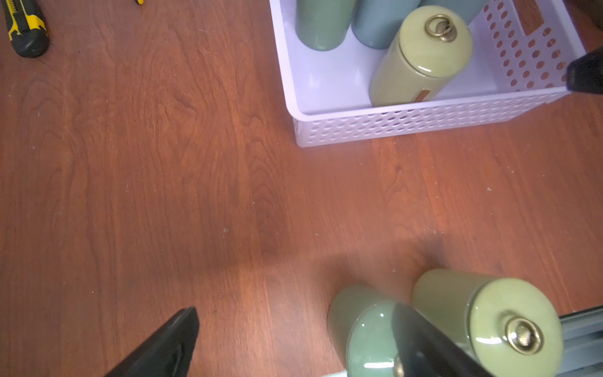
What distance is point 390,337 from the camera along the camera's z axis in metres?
0.162

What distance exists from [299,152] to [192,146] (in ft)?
0.449

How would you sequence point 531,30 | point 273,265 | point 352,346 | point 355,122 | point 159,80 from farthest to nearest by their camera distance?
point 531,30 → point 159,80 → point 273,265 → point 355,122 → point 352,346

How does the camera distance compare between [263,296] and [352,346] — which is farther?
[263,296]

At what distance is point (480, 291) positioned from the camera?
176 millimetres

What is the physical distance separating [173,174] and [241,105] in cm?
12.2

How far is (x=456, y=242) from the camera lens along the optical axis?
27.0 centimetres

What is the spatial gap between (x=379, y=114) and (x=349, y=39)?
0.170m

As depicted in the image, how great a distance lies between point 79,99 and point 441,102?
43.6 centimetres

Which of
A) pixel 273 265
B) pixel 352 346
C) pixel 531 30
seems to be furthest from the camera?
pixel 531 30

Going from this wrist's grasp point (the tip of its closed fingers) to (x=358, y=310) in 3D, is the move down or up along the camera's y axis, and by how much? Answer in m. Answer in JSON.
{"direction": "down", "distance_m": 0.045}

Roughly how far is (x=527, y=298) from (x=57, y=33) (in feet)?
1.980

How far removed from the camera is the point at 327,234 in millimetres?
262

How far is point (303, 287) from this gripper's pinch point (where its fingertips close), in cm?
16.3

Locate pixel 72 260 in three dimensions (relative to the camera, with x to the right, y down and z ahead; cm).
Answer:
(-25.6, 7.2, 23.9)

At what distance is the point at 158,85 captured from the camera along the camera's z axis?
0.285 meters

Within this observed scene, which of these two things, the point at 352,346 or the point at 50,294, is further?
the point at 50,294

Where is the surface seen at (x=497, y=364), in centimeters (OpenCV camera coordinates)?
(15.4, 12.4, 16.2)

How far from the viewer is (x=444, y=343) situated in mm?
70

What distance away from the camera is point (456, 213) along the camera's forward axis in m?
0.277

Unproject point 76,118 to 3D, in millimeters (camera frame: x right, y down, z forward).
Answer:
(-283, -89, 270)

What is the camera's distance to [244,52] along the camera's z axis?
0.992 ft

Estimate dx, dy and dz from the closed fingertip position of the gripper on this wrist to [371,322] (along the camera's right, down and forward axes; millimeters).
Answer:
(59, 46, 72)

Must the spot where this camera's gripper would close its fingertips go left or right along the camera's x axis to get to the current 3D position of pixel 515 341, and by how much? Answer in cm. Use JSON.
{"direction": "right", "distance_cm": 16.5}

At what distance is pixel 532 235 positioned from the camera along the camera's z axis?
0.277m

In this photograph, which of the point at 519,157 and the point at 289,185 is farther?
the point at 519,157

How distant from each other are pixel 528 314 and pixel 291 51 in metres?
0.368
